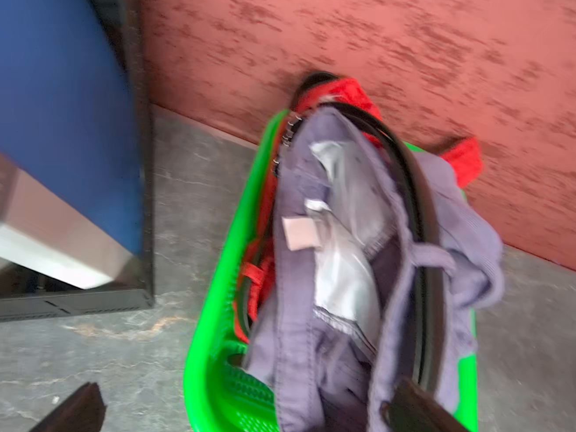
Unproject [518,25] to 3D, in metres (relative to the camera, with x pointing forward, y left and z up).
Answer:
(0.302, -0.202, 0.158)

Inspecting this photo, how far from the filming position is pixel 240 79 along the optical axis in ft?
1.303

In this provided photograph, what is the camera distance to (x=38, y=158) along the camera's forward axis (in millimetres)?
174

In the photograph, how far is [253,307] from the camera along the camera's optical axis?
0.288 m

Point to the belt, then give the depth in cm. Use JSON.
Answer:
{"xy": [423, 236], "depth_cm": 21.9}

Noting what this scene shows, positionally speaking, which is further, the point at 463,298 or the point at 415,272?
the point at 463,298

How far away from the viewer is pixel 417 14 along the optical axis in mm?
306

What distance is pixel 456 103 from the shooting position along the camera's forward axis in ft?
1.233

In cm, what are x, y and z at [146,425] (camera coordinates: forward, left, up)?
(27.6, 14.5, -20.1)

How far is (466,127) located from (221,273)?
0.341 metres

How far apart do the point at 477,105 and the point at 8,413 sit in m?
0.579

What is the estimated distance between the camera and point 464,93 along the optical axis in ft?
1.192

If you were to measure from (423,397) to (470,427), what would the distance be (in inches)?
10.95

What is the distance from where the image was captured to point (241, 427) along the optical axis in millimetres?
257

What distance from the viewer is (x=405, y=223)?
0.737ft

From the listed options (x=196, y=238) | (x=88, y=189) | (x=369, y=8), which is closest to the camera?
(x=88, y=189)

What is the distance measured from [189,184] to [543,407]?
55.4 cm

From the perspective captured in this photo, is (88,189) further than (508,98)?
No
